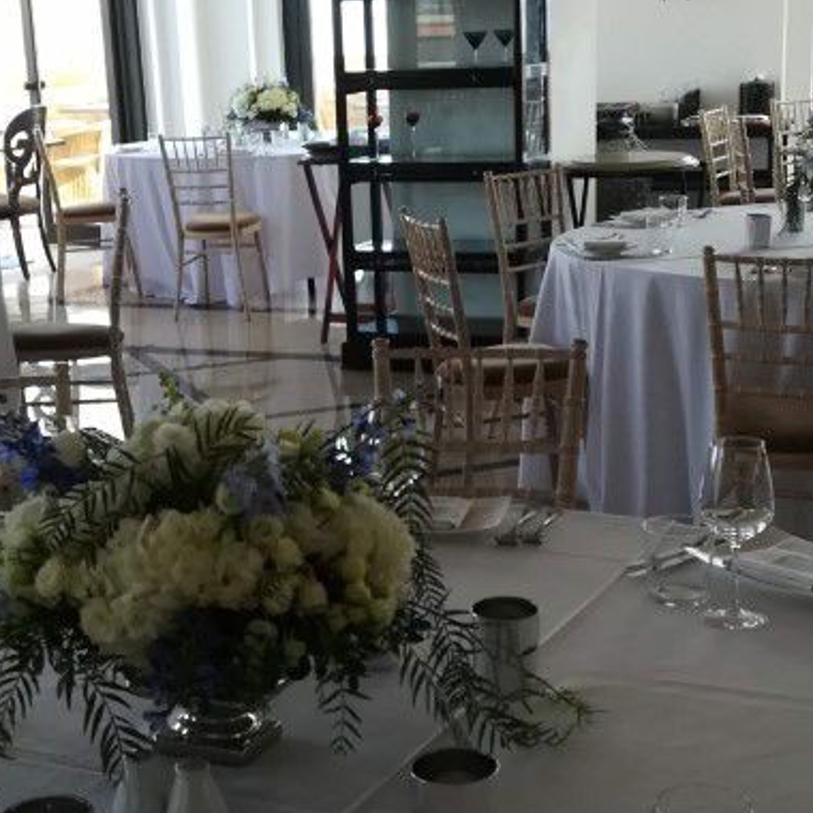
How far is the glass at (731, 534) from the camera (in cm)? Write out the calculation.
Opposite edges: (737, 438), (737, 629)
Physical size: about 22.3 cm
Size in the image = 629 - 438 = 191 px
Focal length: about 1640 px
Distance from the camera = focal length * physical size / size in the image = 1640 * 22.3 / 191 = 191.5 cm
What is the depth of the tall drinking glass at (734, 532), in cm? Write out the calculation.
Opposite edges: (739, 437), (739, 630)
Physical size: about 22.4 cm
Size in the image = 630 - 437 = 193 px
Distance from the camera = focal length * physical size / size in the image = 1640 * 22.4 / 193 = 190.3 cm
